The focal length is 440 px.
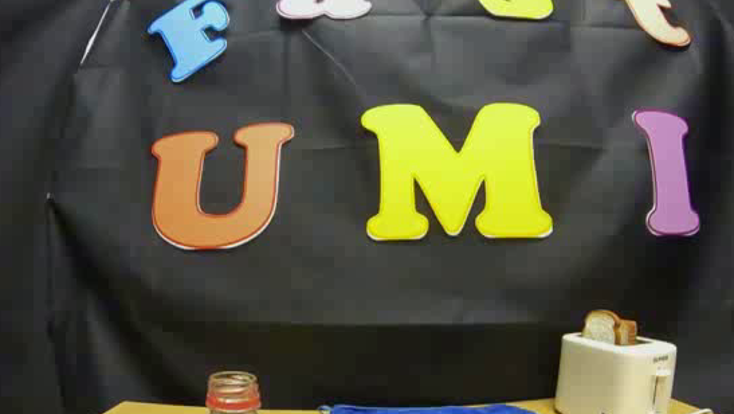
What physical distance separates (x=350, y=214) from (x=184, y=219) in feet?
1.007

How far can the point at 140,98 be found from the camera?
2.790 ft

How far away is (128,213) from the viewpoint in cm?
74.7

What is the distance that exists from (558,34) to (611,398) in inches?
33.50

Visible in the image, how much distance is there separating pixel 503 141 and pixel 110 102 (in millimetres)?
827

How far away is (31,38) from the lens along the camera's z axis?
0.723 m

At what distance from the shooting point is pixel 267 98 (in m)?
0.835

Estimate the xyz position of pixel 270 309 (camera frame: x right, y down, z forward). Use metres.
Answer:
(-0.162, 0.192, 0.685)

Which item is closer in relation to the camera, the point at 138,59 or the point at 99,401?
the point at 99,401

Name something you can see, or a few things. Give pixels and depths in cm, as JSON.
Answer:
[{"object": "white toaster", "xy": [616, 383], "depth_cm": 47.4}]

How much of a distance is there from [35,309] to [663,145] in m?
1.309

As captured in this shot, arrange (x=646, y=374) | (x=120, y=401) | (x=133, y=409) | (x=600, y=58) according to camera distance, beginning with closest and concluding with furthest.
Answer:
(x=646, y=374) < (x=133, y=409) < (x=120, y=401) < (x=600, y=58)

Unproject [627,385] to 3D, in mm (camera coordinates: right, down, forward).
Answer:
(364, 244, 459)

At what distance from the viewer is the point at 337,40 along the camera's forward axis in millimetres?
857

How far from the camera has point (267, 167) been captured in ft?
2.544

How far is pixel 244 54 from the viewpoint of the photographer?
879 millimetres

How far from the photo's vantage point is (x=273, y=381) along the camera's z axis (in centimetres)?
66.8

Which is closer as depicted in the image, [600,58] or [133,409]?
[133,409]
